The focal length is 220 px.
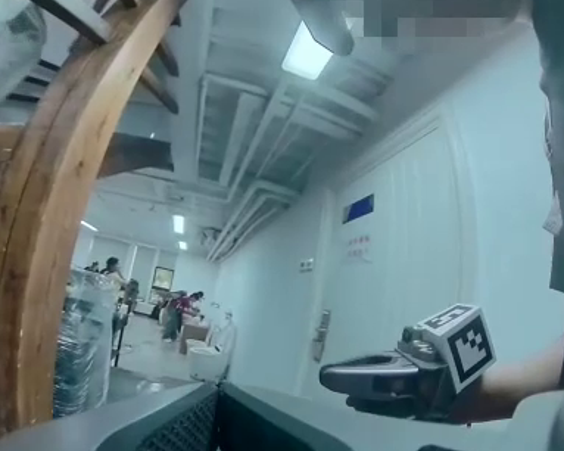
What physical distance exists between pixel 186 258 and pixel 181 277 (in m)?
0.468

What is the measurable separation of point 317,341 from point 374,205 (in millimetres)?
1021

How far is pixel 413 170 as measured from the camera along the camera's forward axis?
4.125 ft

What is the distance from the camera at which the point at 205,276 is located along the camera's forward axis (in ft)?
15.465

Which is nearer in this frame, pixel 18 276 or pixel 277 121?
pixel 18 276

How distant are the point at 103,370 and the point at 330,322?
159.0 cm

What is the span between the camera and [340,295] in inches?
59.03

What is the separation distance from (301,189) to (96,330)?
243.9 centimetres

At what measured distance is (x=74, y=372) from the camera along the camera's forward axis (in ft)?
1.930

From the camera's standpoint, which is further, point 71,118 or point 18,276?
point 71,118

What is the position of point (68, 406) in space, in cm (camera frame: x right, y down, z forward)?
(-99.9, 84.5, 50.9)

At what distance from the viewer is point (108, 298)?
934 mm

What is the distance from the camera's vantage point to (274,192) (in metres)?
2.668

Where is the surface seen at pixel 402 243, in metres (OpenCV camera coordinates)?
(0.649, 0.077, 1.188)

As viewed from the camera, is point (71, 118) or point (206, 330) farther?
point (206, 330)

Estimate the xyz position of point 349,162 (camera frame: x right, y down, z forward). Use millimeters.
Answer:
(555, -514, 1885)

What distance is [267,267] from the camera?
9.848ft

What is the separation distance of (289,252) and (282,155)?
1.047 metres

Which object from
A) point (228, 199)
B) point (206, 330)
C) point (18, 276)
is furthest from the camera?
point (206, 330)

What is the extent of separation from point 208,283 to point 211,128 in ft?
11.395

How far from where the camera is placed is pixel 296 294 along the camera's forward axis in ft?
6.699

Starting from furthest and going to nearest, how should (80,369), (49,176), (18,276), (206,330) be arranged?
1. (206,330)
2. (80,369)
3. (49,176)
4. (18,276)

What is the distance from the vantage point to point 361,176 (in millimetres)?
1697
